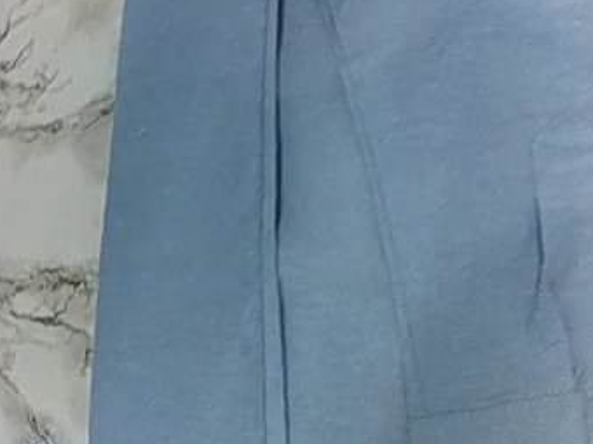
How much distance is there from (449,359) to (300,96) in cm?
12.1

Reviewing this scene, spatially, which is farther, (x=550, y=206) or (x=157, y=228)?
(x=157, y=228)

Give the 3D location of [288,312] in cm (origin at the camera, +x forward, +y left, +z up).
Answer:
(23.2, 0.3, -3.5)

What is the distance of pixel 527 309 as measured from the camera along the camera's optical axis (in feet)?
0.684

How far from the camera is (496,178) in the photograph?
0.721 feet

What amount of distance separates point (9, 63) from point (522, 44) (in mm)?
261

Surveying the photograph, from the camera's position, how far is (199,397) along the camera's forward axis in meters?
0.227

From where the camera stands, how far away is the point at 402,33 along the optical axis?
24.0 centimetres

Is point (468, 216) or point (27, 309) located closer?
point (468, 216)

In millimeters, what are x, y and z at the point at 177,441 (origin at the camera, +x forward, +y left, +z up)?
(226, 46, -88)

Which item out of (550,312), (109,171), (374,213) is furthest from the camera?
(109,171)

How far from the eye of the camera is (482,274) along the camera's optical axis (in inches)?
8.48

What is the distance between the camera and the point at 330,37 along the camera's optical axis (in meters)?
0.248

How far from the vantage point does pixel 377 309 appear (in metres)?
0.224

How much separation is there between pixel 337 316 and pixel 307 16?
5.05 inches

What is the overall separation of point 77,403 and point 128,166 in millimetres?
110

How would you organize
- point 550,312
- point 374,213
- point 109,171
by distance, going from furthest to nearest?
point 109,171
point 374,213
point 550,312

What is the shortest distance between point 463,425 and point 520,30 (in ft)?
0.509

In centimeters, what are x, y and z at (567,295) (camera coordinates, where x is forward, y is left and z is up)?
(20.5, -10.0, -2.7)

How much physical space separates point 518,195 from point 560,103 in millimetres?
41

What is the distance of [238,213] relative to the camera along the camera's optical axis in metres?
0.237

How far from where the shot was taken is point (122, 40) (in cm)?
27.0

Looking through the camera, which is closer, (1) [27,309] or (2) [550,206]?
(2) [550,206]
